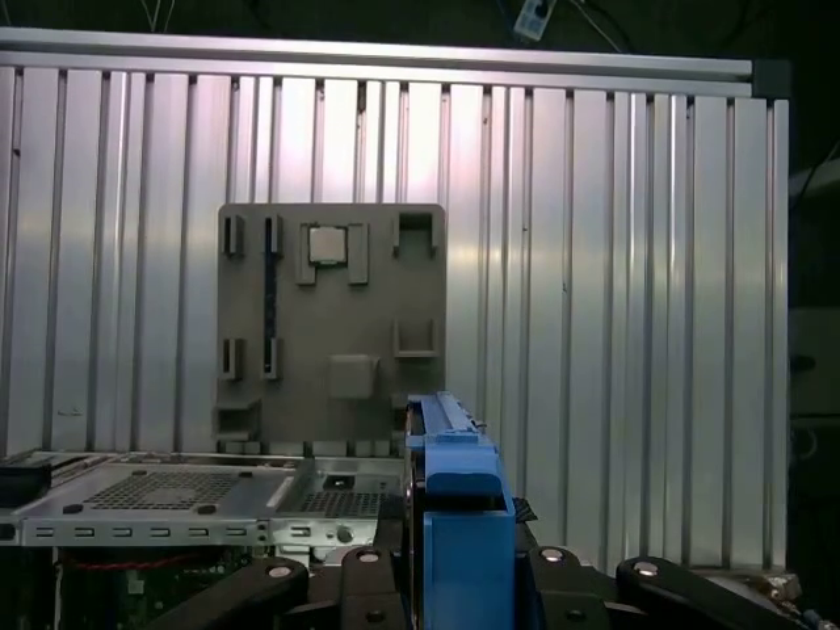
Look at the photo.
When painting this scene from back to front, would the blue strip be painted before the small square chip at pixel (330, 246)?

no

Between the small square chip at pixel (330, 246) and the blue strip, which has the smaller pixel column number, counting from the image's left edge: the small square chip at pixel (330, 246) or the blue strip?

the small square chip

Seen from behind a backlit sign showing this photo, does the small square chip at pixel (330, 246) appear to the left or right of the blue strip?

right

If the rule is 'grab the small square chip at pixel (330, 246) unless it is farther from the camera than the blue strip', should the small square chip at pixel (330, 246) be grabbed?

no

